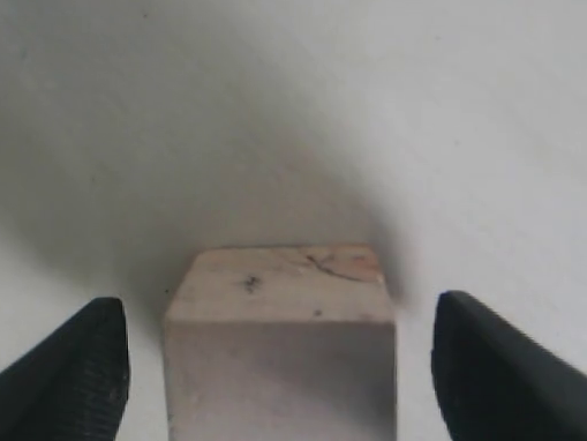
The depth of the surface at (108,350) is 10.7 cm.
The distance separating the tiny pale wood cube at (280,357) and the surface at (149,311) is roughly 5.3 cm.
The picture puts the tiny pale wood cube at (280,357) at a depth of 10.1 cm.
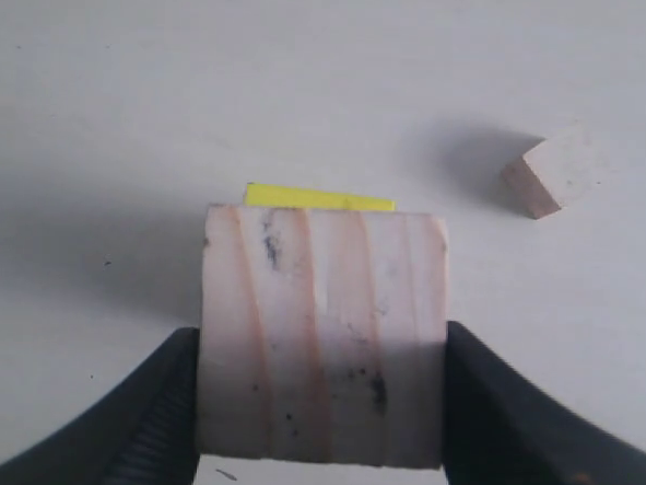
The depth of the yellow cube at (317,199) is 21.1 cm.
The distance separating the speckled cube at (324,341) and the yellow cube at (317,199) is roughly 11.3 cm.
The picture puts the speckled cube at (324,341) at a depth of 10.4 cm.
